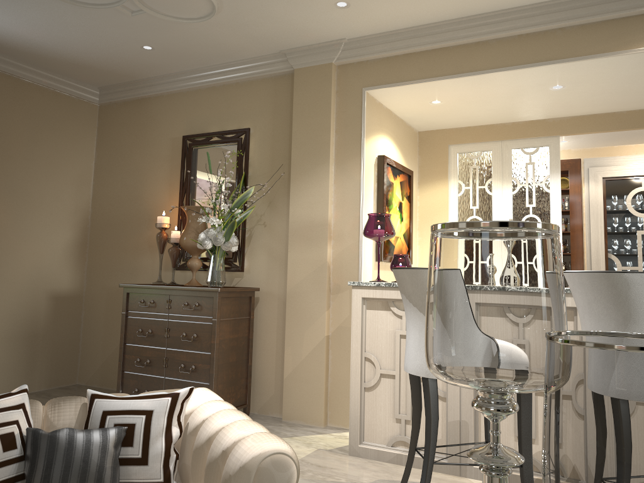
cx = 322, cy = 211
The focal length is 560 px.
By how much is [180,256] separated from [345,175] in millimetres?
1383

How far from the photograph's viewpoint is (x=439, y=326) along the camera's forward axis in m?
0.97

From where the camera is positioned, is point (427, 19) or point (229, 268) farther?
point (229, 268)

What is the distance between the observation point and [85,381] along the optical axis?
4.35 metres

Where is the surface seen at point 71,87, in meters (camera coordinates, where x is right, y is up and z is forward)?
(-1.97, 0.98, 4.38)

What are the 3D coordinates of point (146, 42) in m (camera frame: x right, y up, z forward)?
(-1.14, 1.10, 3.63)

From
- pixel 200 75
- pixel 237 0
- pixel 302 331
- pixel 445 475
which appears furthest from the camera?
pixel 200 75

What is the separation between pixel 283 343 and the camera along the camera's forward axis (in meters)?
3.57

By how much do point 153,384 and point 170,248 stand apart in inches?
35.1

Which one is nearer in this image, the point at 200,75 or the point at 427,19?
the point at 427,19

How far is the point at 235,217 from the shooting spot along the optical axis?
345cm

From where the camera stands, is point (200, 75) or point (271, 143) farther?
point (200, 75)

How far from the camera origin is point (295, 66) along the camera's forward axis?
370 centimetres

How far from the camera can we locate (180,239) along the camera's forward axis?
3690 millimetres

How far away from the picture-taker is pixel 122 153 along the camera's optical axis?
4.45m

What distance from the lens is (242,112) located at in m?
3.94

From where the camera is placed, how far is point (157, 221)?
3873mm

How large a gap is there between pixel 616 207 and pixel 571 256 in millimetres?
601

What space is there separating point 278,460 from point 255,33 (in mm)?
2841

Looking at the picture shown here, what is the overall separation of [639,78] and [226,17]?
7.88ft

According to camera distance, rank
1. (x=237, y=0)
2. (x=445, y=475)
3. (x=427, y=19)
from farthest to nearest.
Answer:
1. (x=427, y=19)
2. (x=237, y=0)
3. (x=445, y=475)

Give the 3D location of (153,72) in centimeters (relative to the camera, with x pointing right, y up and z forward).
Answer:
(-127, 105, 421)

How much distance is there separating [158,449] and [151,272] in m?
2.95
